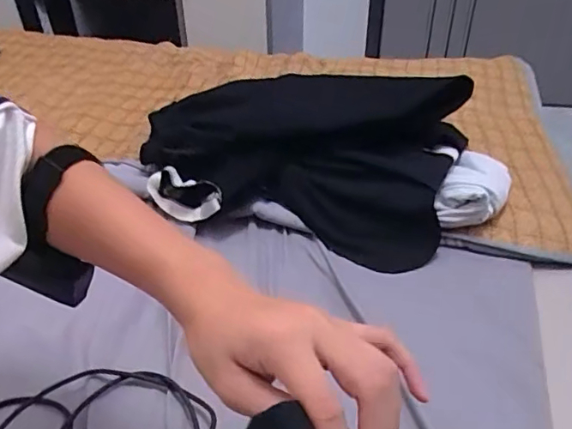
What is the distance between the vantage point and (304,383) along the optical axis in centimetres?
25.5

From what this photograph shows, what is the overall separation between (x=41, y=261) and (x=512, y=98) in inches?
34.74

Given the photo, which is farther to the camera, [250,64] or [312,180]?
[250,64]

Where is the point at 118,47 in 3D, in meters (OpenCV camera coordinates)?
(-0.383, -0.383, 1.225)

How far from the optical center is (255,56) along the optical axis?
1.132 m

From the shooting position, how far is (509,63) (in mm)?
1107

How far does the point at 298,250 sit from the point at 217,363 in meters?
0.413

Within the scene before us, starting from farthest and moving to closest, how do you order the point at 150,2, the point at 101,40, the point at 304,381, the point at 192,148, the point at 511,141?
the point at 150,2
the point at 101,40
the point at 511,141
the point at 192,148
the point at 304,381

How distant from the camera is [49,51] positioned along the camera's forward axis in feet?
3.811

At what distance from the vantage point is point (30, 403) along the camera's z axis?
20.05 inches

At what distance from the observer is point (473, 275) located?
62.9 centimetres

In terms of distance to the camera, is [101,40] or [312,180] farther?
[101,40]

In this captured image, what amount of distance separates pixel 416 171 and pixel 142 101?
23.20 inches

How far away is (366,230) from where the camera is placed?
671 mm

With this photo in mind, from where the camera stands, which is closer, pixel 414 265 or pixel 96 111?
pixel 414 265

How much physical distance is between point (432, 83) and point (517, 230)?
0.240 meters

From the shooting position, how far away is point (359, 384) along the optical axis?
26.0 cm

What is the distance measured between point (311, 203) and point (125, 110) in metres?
0.440

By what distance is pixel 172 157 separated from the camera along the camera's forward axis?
736 millimetres

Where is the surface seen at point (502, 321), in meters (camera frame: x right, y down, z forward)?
(0.241, 0.119, 0.581)

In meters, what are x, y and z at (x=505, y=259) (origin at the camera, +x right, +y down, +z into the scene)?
(0.270, 0.055, 0.644)

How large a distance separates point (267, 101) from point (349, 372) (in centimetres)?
56.5

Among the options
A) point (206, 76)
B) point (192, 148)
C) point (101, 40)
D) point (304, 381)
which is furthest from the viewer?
point (101, 40)
